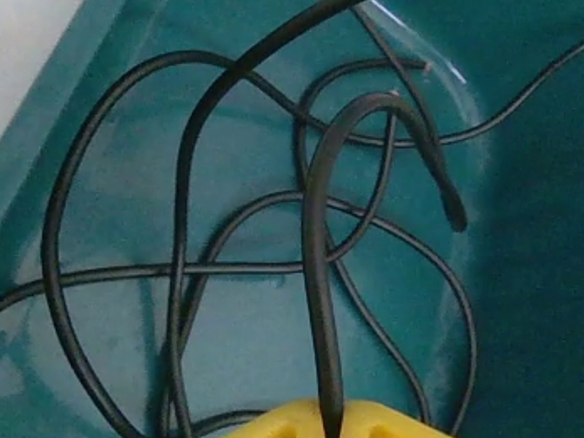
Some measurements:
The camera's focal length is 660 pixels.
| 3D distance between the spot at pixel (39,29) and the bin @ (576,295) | 16.8 cm |
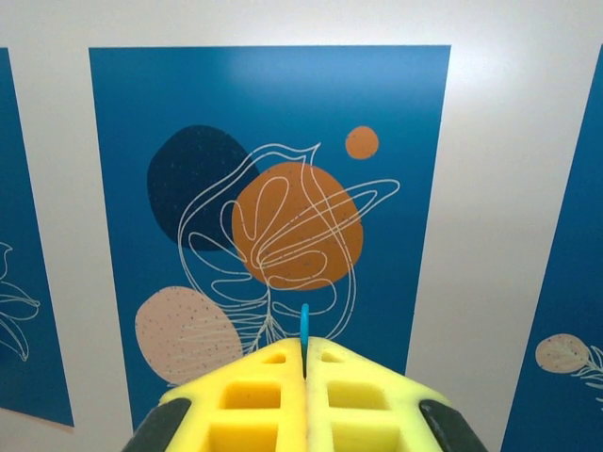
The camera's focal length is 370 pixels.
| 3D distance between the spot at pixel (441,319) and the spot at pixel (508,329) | 7.1 cm |
